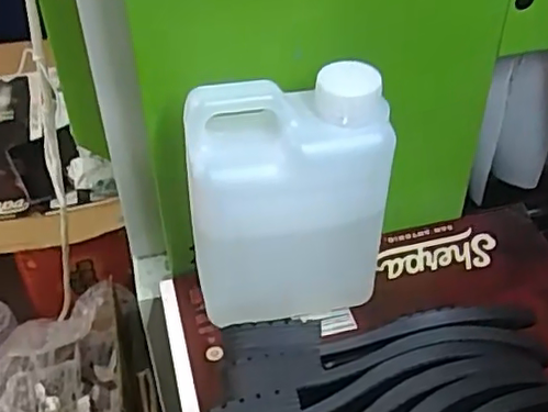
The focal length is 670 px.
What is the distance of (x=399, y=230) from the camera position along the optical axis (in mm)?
593

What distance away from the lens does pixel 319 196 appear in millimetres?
416

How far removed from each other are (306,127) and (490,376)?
179mm

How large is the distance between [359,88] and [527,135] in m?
0.258

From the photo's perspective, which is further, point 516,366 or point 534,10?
point 534,10

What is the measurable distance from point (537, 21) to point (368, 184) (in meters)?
0.186

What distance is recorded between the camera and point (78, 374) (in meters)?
1.204

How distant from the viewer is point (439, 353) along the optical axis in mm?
396

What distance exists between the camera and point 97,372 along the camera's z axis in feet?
4.227

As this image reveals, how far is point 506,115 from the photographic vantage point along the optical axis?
1.848 ft

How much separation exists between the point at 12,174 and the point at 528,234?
1021mm

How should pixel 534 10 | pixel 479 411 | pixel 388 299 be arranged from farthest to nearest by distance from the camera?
pixel 388 299 → pixel 534 10 → pixel 479 411

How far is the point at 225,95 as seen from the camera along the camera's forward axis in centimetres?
39.5

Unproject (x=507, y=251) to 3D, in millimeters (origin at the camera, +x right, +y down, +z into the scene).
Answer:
(197, 38, 565)

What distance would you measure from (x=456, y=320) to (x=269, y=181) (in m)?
0.147

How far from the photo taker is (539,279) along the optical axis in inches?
21.39

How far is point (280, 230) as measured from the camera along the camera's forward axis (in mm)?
429

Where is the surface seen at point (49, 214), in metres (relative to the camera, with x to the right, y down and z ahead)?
(-0.392, 0.015, 1.188)

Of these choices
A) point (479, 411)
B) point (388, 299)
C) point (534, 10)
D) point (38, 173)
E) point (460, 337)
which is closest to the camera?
point (479, 411)

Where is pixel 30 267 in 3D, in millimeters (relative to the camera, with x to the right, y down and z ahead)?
(-466, 117, 1302)

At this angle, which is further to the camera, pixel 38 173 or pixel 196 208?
pixel 38 173

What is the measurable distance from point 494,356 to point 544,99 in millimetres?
271

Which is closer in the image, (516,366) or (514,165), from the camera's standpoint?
(516,366)
